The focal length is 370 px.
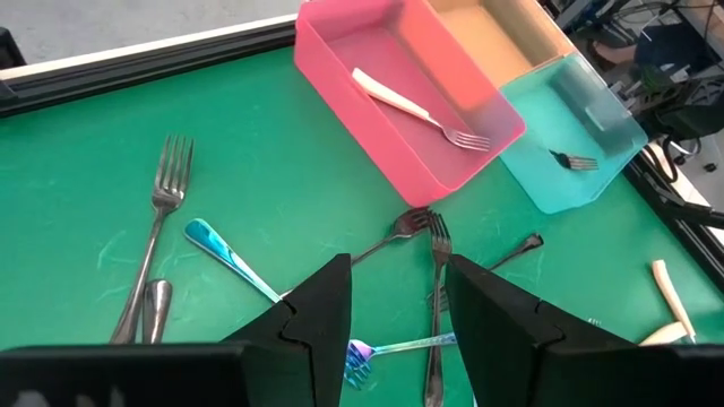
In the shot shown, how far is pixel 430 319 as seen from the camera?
0.371 meters

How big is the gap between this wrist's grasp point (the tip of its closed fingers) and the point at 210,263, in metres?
0.246

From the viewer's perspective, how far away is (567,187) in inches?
17.95

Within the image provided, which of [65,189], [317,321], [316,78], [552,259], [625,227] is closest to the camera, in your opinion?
[317,321]

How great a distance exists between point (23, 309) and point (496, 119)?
50.2 centimetres

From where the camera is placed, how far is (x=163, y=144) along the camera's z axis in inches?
13.10

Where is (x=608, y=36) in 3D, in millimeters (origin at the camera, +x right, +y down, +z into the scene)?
(1481, -1042, 2216)

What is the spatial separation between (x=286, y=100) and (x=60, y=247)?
0.806 ft

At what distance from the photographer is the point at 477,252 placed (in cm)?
43.2

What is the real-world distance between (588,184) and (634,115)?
152 mm

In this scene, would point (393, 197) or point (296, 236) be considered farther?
point (393, 197)

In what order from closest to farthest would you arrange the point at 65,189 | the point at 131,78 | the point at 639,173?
the point at 65,189
the point at 131,78
the point at 639,173

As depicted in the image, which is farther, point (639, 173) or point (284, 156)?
point (639, 173)

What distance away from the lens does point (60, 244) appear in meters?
0.272

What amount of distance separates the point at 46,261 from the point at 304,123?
0.832ft

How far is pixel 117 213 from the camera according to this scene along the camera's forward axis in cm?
29.5

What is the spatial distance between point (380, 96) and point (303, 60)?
0.333 ft

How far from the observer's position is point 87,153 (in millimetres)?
304

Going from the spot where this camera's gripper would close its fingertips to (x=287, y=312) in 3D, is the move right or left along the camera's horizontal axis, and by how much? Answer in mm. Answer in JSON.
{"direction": "left", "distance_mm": 25}

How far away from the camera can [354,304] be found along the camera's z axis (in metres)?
0.345

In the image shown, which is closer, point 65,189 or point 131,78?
point 65,189

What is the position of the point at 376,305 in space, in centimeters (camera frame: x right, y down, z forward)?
(1.0, 9.5, 35.3)

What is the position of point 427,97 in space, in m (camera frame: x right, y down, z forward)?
(0.084, -0.150, 0.502)

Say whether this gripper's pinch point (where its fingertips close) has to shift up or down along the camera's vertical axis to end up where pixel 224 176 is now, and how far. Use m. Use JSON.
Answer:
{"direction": "up", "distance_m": 0.047}

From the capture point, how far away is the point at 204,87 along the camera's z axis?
0.372 m

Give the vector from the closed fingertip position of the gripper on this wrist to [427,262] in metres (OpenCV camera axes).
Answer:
(0.056, 0.041, 0.287)

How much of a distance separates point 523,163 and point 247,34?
0.377 metres
